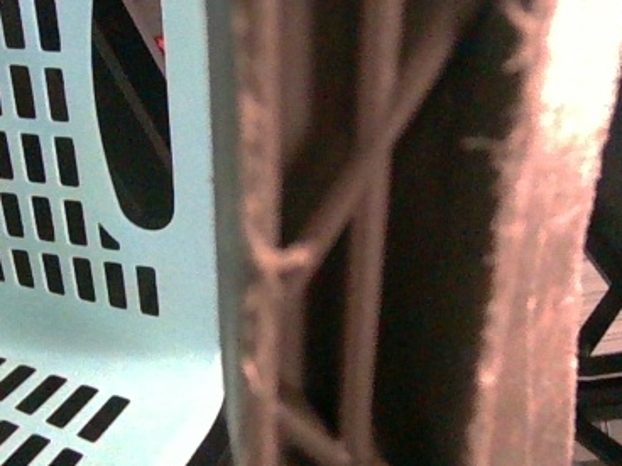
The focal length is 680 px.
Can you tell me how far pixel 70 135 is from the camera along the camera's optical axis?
0.870 ft

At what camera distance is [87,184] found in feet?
0.89

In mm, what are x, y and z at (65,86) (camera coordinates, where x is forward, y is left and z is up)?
(258, 95, 56)

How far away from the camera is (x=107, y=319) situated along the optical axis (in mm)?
287

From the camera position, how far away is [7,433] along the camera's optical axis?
261mm

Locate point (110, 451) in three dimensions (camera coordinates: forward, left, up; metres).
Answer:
(0.250, 0.074, -0.080)

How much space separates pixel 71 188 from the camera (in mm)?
273

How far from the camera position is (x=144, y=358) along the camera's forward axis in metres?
0.29

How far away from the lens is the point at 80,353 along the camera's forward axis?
0.965 ft

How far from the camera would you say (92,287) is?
285 millimetres

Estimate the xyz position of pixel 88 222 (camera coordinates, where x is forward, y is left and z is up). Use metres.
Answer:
(0.276, 0.091, 0.005)

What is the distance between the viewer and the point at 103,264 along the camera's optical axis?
0.28 meters
